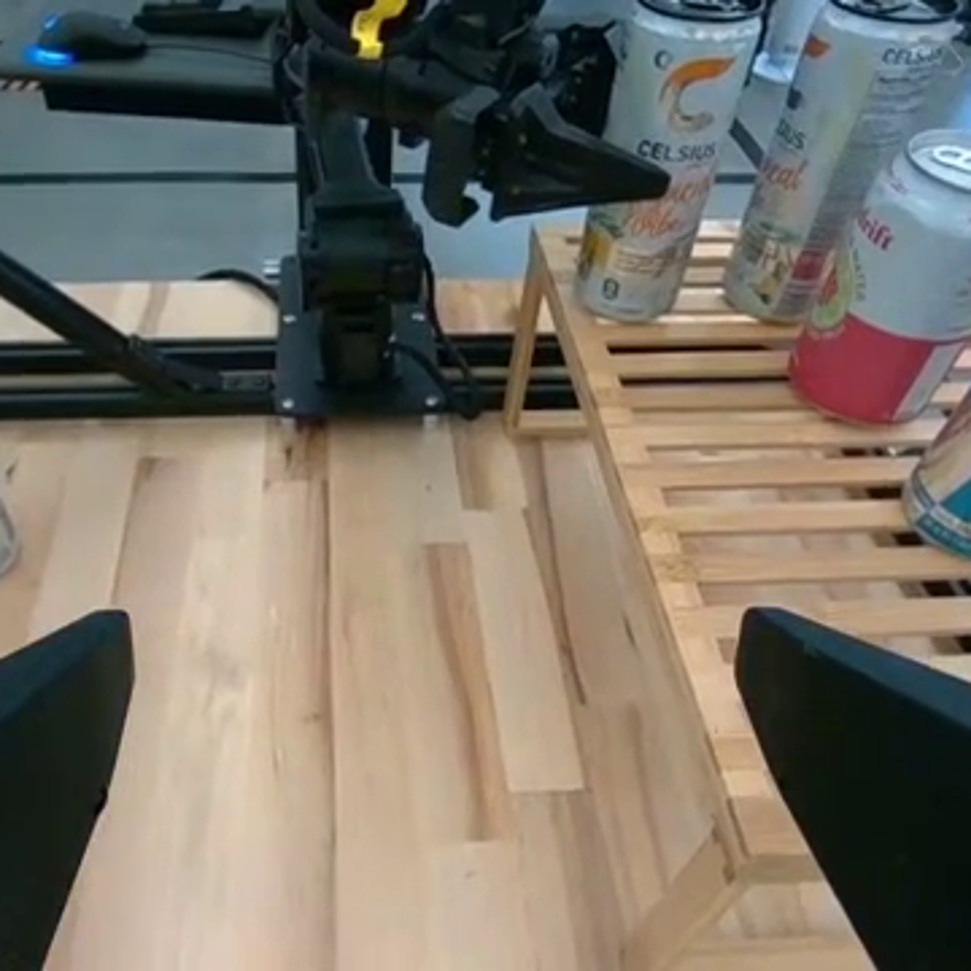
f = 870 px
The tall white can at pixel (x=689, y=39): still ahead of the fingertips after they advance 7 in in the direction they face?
Yes
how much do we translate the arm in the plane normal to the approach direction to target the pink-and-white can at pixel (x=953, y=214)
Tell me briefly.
Approximately 8.7 in right and 1.5 in up.
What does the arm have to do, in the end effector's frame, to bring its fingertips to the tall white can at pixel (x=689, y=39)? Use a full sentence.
The gripper should go 5.0 in right, 4.2 in up and 12.6 in forward.
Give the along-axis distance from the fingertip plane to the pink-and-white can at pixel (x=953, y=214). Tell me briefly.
The pink-and-white can at pixel (x=953, y=214): 10.2 in.
